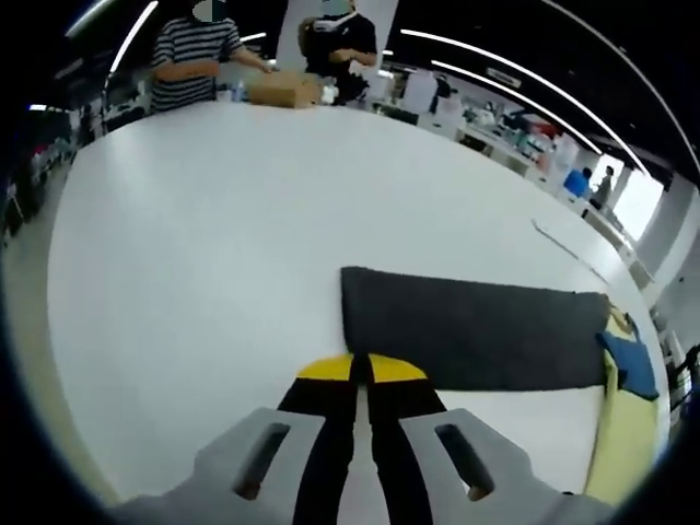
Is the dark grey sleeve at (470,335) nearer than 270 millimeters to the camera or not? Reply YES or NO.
YES
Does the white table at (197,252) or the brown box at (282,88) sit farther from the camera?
The brown box
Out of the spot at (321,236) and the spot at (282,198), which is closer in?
The spot at (321,236)
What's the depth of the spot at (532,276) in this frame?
236 millimeters
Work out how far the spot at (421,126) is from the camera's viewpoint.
1963 millimeters
